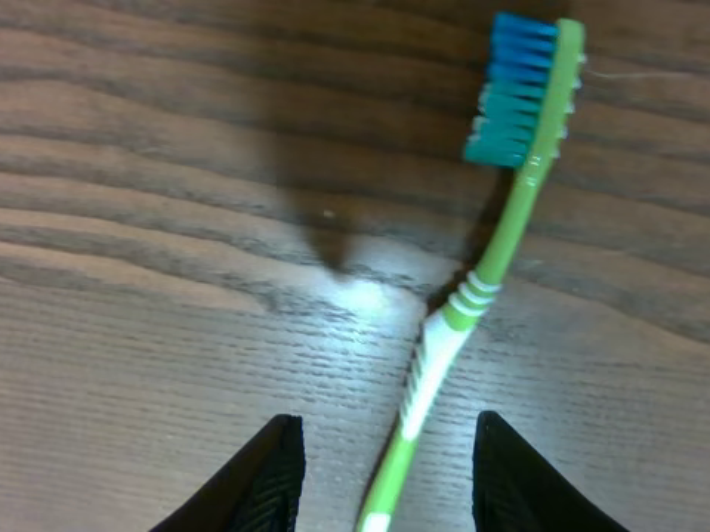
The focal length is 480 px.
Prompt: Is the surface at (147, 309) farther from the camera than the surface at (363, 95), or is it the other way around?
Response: The surface at (147, 309).

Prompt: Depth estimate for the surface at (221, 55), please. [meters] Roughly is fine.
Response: 0.11 m.

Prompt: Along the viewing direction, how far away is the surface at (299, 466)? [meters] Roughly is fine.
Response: 0.10 m.

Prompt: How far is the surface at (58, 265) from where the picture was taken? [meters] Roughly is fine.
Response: 0.14 m.

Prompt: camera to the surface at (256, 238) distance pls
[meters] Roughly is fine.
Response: 0.13 m.

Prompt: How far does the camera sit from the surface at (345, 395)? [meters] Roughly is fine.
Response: 0.14 m.

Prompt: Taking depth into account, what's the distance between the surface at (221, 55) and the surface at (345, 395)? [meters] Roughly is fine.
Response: 0.10 m.

